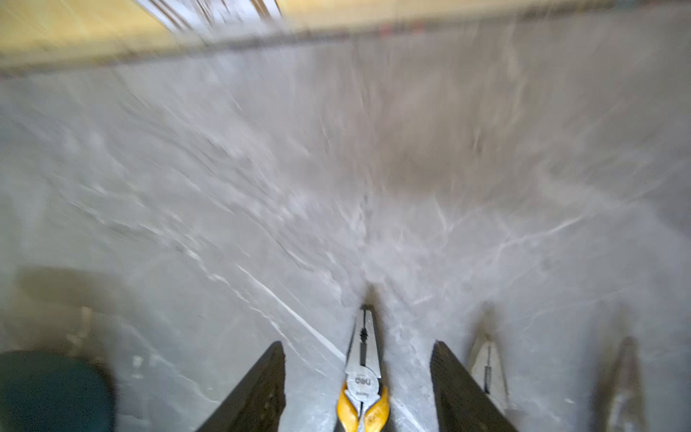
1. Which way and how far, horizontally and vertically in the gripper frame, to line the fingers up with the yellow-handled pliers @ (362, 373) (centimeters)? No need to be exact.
1 centimeter right, 6 centimeters down
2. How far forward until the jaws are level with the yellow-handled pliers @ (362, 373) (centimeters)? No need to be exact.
3 centimeters
